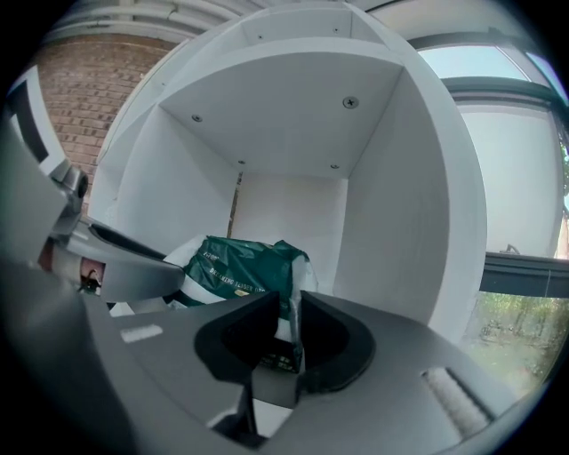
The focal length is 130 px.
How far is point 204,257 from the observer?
0.406ft

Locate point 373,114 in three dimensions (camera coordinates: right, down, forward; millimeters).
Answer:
(86, -108, 94)

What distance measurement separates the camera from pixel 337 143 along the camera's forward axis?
0.156 meters

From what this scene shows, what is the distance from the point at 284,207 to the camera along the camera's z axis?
306 mm

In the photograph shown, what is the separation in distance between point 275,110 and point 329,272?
293mm

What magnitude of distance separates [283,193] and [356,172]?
16.3 centimetres

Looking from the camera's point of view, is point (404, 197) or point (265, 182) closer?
point (404, 197)

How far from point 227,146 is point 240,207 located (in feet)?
0.499

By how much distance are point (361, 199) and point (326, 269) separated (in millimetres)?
170

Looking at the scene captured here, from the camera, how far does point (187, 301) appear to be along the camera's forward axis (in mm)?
87

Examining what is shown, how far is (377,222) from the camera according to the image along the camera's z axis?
11.1 cm

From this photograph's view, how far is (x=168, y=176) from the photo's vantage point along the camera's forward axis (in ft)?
0.465

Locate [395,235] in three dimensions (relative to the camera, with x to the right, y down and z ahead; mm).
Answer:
(76, 8, 78)

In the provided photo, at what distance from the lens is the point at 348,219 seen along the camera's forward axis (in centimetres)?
22.0

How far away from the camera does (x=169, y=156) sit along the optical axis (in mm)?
135

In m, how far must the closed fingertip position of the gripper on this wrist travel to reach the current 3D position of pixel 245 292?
0.030

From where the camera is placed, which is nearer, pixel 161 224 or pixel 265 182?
pixel 161 224

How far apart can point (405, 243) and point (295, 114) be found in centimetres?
15.5

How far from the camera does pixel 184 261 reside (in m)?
0.111

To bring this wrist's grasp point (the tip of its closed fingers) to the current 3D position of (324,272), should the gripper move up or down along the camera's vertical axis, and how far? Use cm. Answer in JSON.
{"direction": "down", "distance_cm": 5.0}

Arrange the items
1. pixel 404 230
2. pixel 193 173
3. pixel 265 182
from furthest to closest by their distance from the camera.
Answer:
pixel 265 182
pixel 193 173
pixel 404 230

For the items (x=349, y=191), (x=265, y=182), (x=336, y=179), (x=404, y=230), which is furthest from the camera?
(x=265, y=182)

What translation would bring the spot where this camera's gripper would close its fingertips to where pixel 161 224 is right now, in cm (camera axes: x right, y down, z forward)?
(-16.2, -5.4, 3.8)

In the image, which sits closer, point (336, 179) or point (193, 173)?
point (193, 173)

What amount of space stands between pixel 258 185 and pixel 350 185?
8.05 inches

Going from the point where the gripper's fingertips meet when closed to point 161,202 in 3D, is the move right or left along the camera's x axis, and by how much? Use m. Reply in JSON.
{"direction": "left", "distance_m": 0.158}

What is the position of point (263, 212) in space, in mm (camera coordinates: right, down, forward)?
(-52, -29, 314)
